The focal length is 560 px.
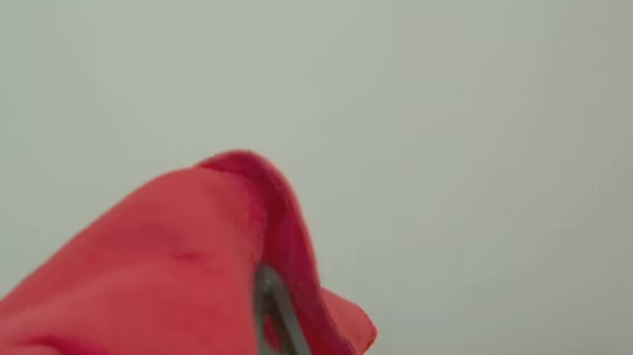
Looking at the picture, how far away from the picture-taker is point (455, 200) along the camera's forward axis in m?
0.640

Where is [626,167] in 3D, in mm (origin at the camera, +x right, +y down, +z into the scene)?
(347, -9, 666)

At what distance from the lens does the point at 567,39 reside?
2.058 feet

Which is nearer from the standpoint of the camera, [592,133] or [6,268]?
[6,268]

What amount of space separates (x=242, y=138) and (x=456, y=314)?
0.331 metres

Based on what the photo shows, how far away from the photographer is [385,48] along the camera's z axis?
1.956 feet

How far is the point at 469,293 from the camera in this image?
0.666 meters

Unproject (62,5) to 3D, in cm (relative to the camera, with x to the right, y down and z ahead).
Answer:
(-24.8, -16.9, 53.2)

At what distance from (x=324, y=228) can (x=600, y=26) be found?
1.172ft

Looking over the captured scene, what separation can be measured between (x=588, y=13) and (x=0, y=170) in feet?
2.083

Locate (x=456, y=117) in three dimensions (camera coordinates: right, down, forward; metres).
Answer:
(0.147, -0.063, 0.623)

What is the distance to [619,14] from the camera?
24.89 inches

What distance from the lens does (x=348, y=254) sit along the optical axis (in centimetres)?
63.0

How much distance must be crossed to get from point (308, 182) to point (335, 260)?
0.096 m

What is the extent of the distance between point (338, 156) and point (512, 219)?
21.7 centimetres

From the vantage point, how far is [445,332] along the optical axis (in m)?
0.670

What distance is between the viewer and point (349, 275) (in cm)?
63.5

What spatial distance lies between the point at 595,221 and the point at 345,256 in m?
0.292

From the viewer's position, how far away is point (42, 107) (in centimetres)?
54.3
